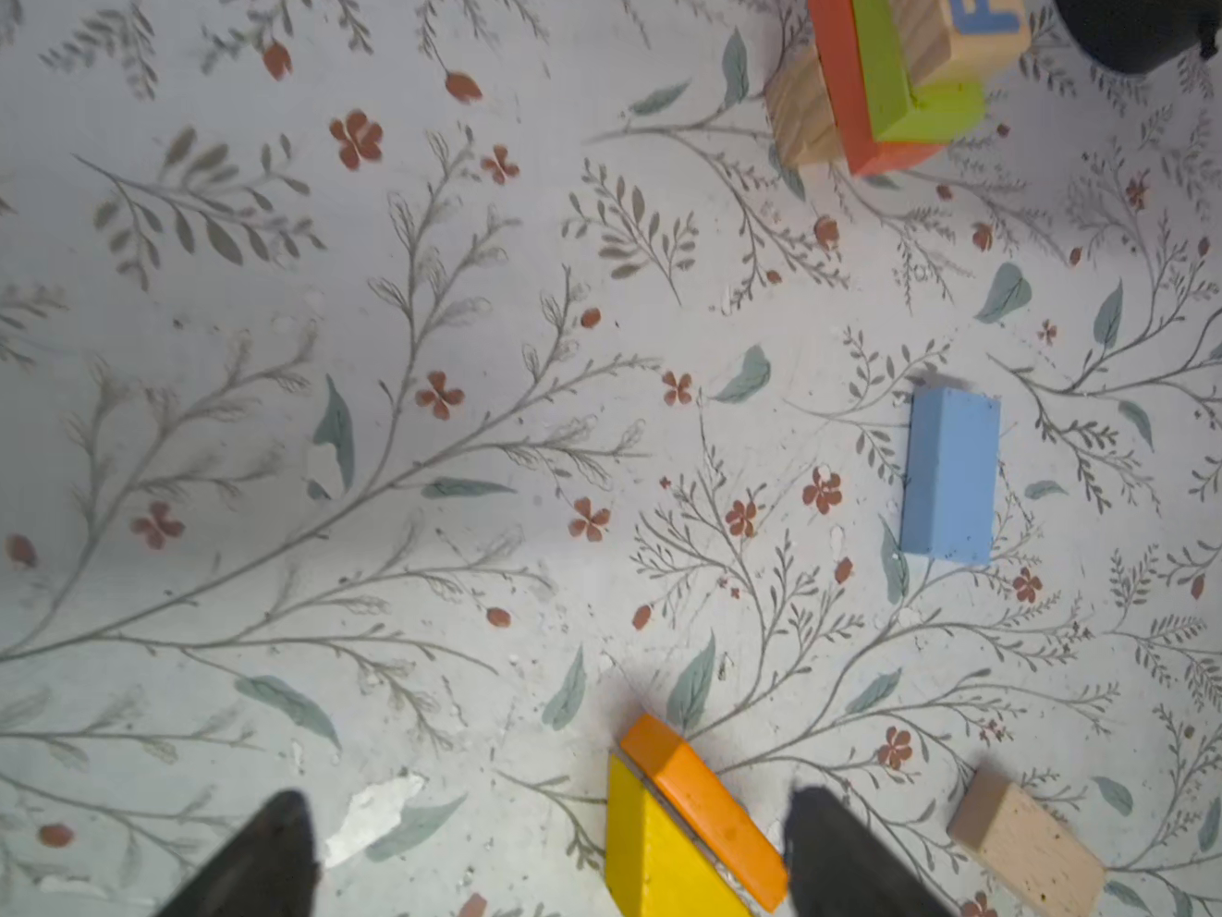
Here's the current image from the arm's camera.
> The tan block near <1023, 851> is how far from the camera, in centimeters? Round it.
23 centimeters.
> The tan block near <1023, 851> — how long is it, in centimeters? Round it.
6 centimeters.
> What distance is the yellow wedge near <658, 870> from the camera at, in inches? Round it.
7 inches.
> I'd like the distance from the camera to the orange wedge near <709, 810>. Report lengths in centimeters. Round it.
19 centimeters.
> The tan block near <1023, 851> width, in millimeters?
33 millimeters.
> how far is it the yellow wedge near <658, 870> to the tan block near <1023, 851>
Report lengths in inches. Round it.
6 inches.
